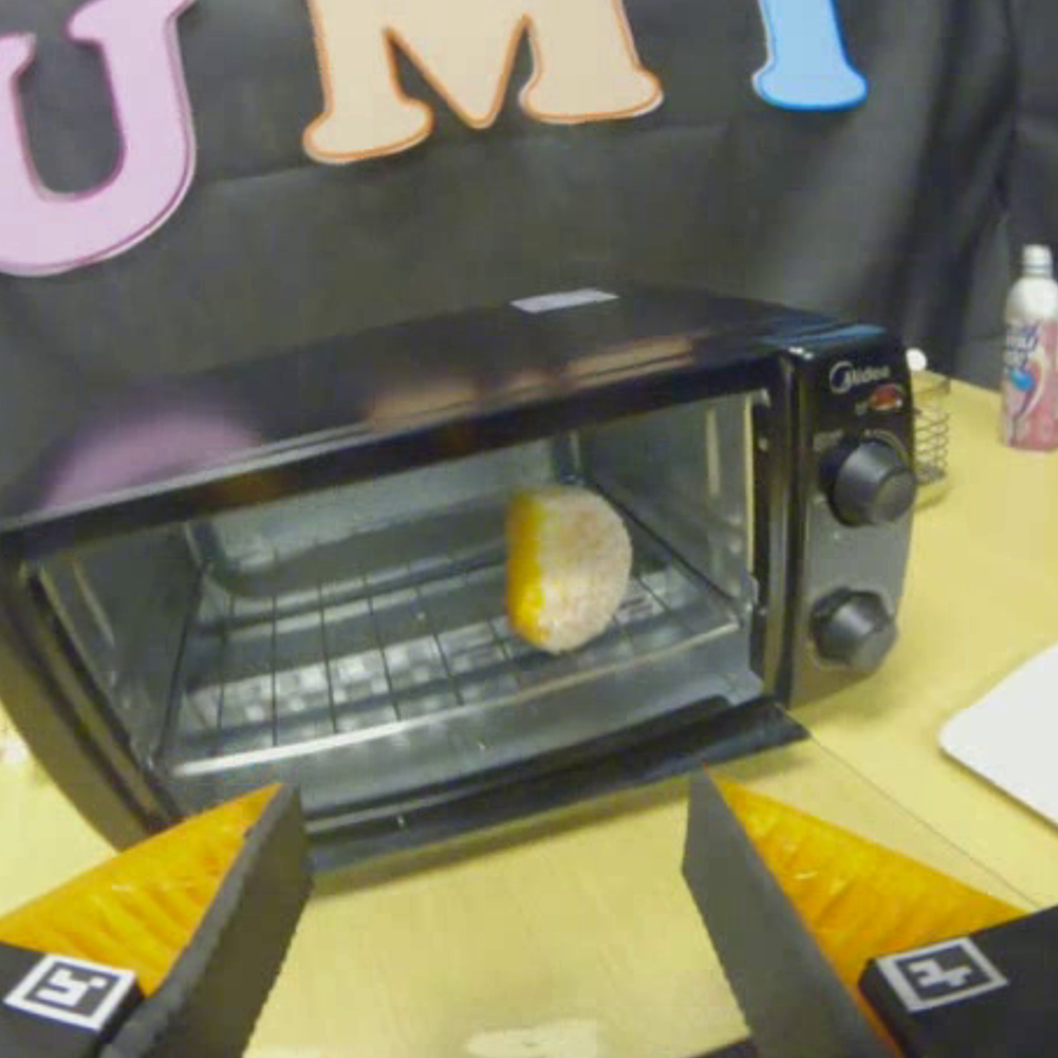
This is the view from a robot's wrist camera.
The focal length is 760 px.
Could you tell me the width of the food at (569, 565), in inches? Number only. 1.8
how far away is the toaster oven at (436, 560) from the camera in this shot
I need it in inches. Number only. 15.8
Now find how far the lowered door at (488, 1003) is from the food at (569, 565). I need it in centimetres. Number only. 18.6
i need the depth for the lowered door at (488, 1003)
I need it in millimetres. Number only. 209
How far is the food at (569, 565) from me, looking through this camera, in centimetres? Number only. 27.0
